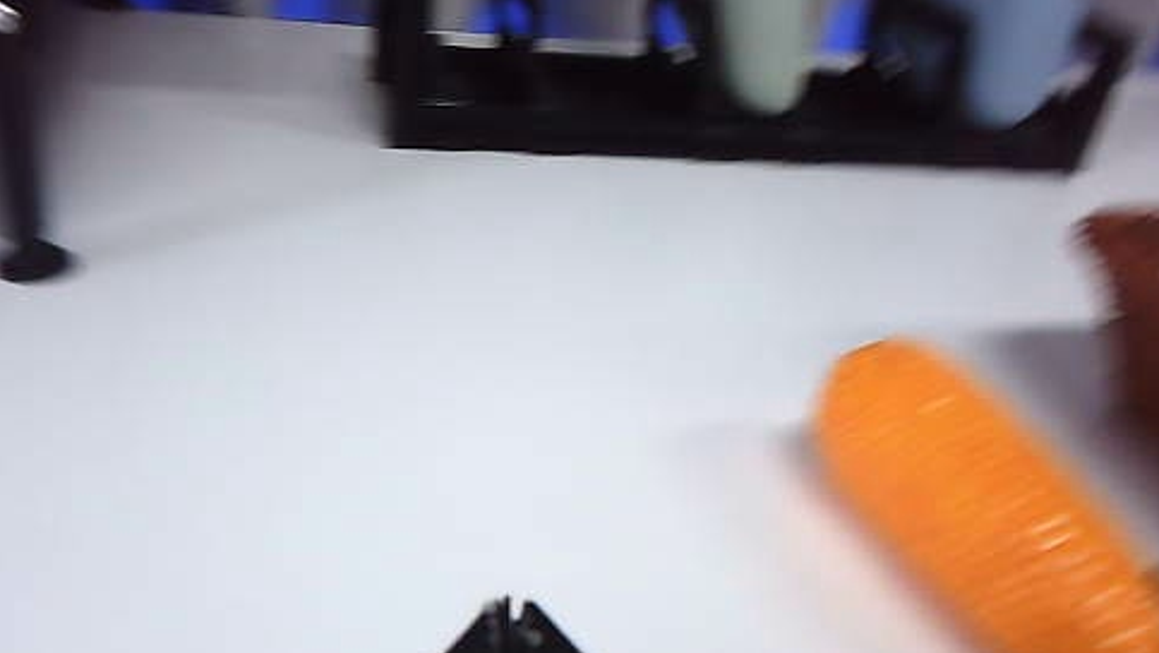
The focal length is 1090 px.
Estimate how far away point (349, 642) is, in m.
0.271
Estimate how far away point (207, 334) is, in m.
0.379
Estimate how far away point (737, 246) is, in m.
0.503
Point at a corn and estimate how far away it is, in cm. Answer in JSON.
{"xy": [1001, 524], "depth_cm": 28.4}
